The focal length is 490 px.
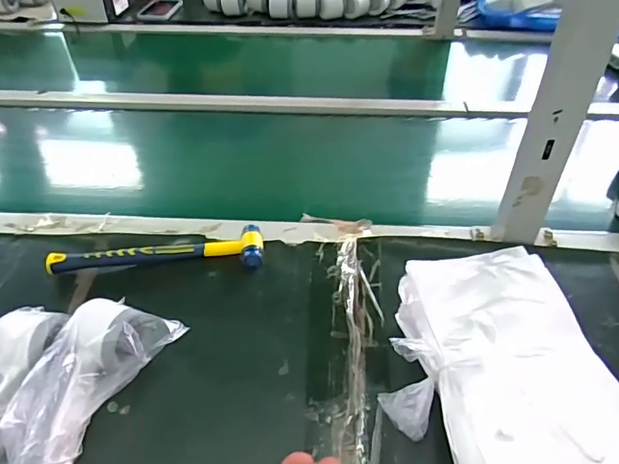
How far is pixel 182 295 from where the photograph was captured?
1.765 feet

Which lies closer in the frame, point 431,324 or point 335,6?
point 431,324

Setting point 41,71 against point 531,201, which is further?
point 41,71

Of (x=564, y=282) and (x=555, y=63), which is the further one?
(x=564, y=282)

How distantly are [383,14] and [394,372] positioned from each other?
3.207 ft

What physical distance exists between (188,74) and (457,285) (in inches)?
63.81

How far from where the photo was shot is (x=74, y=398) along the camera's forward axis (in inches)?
15.98

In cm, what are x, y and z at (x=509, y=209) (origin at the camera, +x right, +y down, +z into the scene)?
(23.1, -2.6, 56.9)

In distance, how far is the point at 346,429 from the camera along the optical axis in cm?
43.4

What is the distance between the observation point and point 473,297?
46.6 cm

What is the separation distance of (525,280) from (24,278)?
1.808 feet

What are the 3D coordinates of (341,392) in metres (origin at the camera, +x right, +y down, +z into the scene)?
(0.030, 0.151, 0.461)

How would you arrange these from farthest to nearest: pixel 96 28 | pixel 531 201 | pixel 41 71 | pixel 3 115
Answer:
1. pixel 3 115
2. pixel 41 71
3. pixel 96 28
4. pixel 531 201

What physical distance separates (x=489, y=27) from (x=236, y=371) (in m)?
1.04

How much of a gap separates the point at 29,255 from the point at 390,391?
0.45 metres

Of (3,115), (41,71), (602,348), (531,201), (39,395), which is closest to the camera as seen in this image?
(39,395)

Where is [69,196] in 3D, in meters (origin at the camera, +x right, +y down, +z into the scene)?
(-1.043, -0.155, 2.144)

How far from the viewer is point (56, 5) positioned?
111.3 cm

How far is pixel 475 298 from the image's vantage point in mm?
465

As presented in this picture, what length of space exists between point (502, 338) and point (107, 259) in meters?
0.43

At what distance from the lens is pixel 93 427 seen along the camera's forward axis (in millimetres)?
439

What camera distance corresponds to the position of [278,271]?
1.874ft

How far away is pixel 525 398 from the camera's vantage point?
1.282 feet
